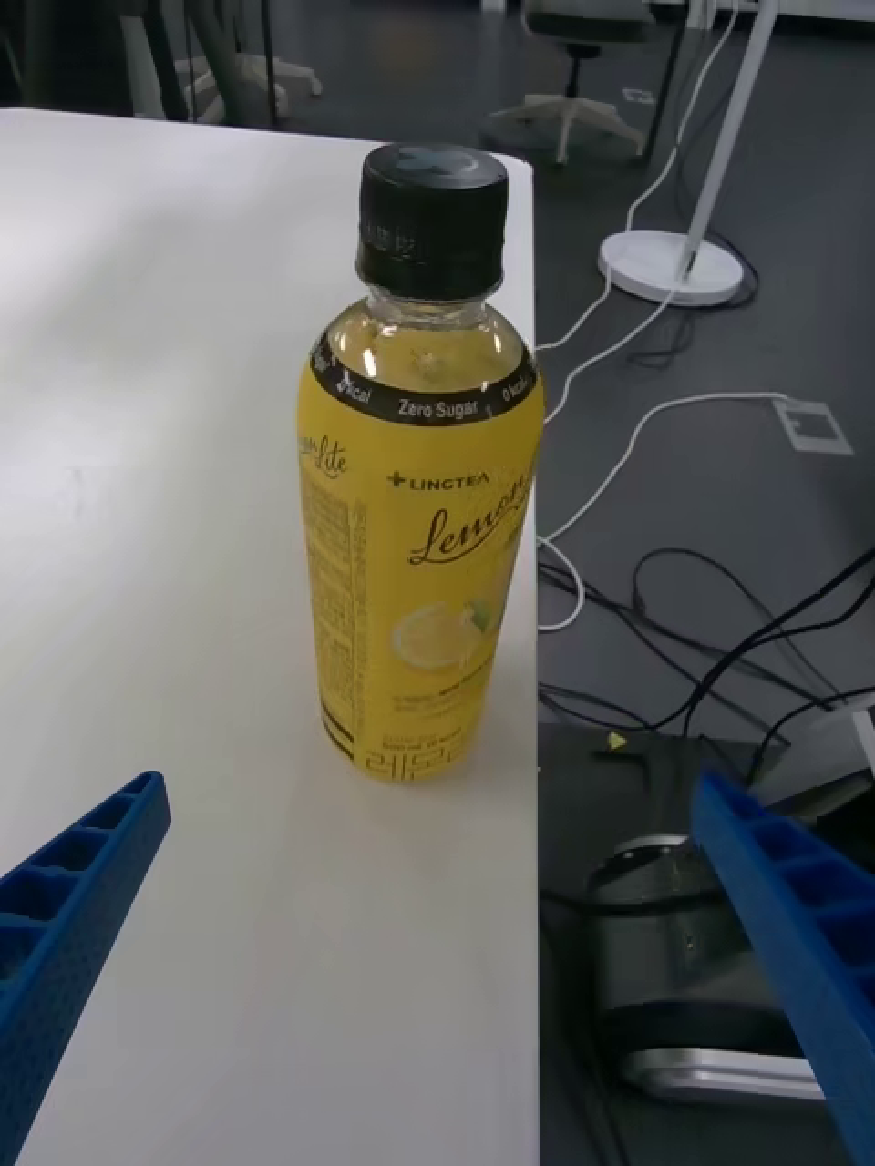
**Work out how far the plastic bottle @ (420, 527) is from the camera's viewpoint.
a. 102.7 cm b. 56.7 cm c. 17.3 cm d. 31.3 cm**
c. 17.3 cm

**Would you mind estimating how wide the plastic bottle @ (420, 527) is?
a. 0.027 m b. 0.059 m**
b. 0.059 m

